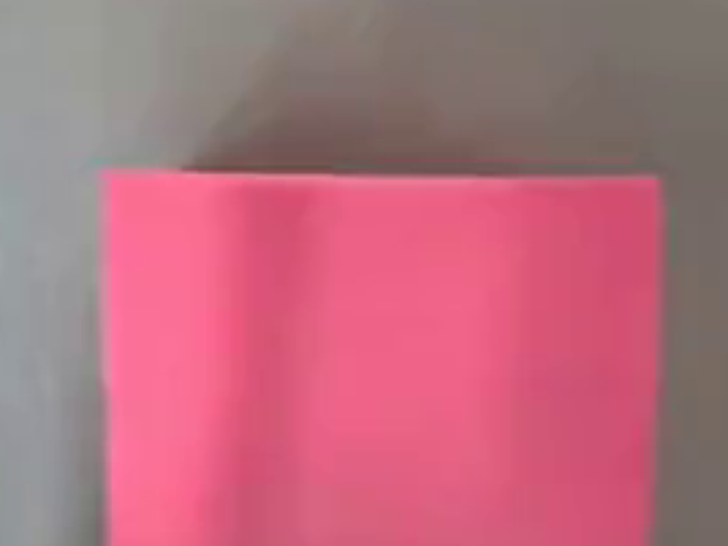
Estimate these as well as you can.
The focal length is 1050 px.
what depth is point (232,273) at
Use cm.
about 10.9 cm
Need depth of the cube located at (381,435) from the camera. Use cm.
about 11.0 cm
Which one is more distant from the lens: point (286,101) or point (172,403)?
point (286,101)
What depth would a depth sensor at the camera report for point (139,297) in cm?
about 10.9 cm
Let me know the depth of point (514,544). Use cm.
about 11.1 cm
